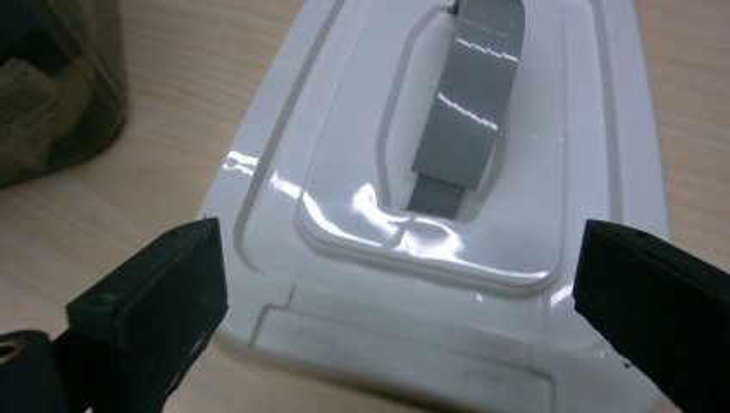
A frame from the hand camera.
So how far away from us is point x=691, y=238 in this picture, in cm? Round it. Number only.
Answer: 14
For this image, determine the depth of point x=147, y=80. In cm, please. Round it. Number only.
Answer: 19
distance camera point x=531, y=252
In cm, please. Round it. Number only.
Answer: 13
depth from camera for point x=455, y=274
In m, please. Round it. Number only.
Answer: 0.13
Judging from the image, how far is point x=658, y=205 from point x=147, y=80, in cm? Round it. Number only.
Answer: 24
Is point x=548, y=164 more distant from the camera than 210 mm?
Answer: No.
